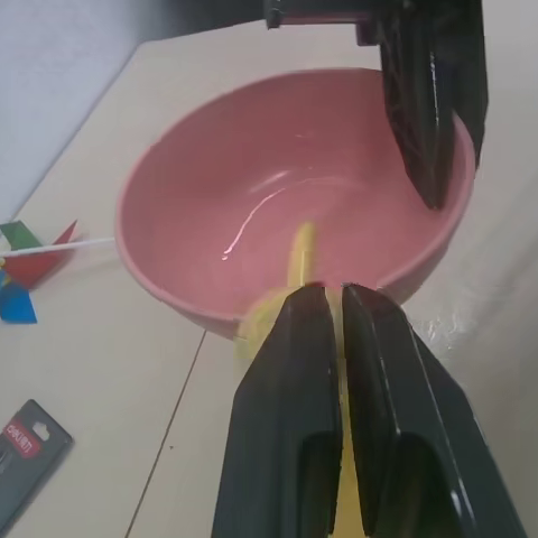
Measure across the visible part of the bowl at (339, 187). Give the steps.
Real span ≈ 12.1 cm
Edge pixels: (116, 234), (475, 159)
Span in pixels = √((475 - 116)² + (234 - 159)²) = 367 px
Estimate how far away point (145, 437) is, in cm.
30.3
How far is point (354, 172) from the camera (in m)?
0.204
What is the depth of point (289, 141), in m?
0.208
